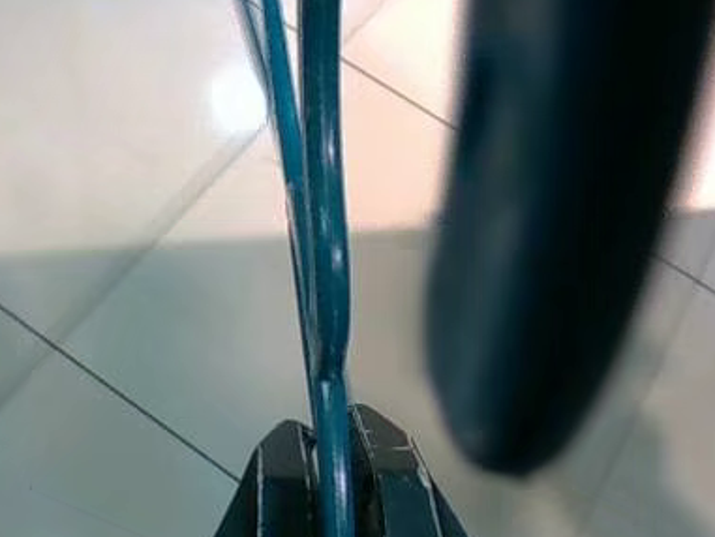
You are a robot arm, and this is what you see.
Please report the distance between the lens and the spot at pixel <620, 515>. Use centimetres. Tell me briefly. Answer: The camera sees the spot at pixel <620, 515> at a depth of 82.9 centimetres.
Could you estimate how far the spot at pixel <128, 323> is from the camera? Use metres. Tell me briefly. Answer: The estimated depth of the spot at pixel <128, 323> from the camera is 0.808 metres.
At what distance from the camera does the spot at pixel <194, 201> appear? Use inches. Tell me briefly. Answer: The spot at pixel <194, 201> appears at a camera distance of 35.0 inches.
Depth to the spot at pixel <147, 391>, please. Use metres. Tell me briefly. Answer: The distance from the camera to the spot at pixel <147, 391> is 0.783 metres.
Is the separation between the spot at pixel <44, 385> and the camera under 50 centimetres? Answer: no
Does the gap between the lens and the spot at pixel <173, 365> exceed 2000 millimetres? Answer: no
